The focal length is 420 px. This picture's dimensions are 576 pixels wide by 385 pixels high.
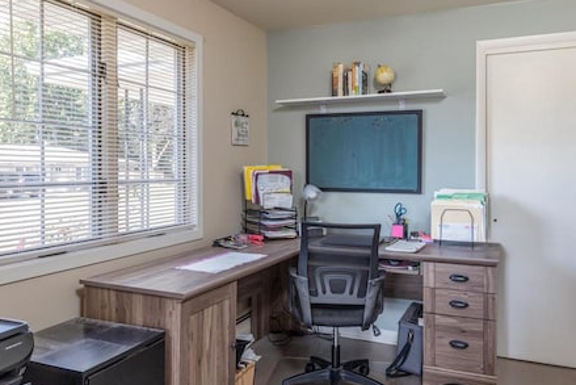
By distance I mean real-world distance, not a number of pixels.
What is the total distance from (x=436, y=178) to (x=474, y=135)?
406mm

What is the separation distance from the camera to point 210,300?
2.06m

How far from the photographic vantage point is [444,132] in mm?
3006

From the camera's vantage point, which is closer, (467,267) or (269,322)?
(467,267)

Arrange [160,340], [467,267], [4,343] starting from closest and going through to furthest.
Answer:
[4,343]
[160,340]
[467,267]

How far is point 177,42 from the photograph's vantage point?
2.73 meters

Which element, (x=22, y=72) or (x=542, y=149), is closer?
(x=22, y=72)

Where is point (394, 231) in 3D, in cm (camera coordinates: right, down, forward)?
(79, 29, 308)

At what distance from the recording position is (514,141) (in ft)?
9.21

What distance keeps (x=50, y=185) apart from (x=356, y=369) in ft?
6.70

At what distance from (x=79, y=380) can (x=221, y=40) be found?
7.53 feet

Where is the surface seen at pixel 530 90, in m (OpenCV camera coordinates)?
(1.68, -0.71, 2.74)

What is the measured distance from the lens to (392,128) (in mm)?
3151

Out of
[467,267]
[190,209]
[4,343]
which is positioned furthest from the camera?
[190,209]

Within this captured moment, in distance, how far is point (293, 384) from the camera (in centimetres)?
254

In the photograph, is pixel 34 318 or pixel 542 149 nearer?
pixel 34 318

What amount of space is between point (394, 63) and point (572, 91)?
1.24 meters

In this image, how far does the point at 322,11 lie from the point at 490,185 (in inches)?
69.5

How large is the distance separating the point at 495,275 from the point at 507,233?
0.63 metres

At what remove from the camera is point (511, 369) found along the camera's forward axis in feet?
9.00

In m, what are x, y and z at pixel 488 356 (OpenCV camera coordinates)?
(1.16, 0.94, 2.38)

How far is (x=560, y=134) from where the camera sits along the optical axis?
2.67m

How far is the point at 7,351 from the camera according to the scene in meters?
1.41
